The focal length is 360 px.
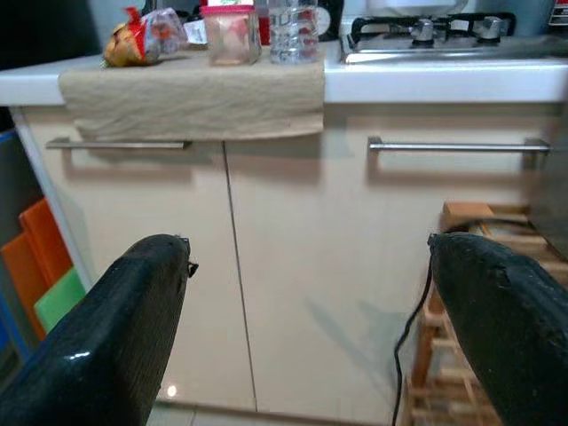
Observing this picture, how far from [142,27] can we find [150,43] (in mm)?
19

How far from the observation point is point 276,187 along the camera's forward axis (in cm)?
49.3

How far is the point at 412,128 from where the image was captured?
427 mm

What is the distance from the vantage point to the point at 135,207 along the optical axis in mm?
544

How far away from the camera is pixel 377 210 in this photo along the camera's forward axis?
19.07 inches

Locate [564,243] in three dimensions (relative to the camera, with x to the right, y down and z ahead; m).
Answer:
(0.297, 0.039, 0.376)

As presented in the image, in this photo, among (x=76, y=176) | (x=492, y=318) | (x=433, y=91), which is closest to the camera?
(x=492, y=318)

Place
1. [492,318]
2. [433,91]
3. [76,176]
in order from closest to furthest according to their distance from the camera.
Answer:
[492,318], [433,91], [76,176]

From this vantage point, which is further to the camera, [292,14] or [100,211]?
[100,211]

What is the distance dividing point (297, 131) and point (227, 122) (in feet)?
0.287

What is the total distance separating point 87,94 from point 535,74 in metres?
0.522

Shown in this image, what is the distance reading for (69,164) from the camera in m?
0.527

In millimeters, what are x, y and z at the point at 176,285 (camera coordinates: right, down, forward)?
(-27, 20, 90)

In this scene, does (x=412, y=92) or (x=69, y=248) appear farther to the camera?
(x=69, y=248)

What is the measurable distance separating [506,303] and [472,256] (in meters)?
0.015

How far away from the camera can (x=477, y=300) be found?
8.0 centimetres

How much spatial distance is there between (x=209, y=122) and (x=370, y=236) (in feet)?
0.873

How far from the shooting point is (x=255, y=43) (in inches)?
17.59

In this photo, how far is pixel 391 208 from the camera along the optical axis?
47.9 cm

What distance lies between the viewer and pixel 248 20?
1.413 ft

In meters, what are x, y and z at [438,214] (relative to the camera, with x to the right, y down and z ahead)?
(0.206, 0.010, 0.472)

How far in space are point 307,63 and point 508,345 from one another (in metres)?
0.424

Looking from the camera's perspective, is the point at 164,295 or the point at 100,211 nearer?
the point at 164,295
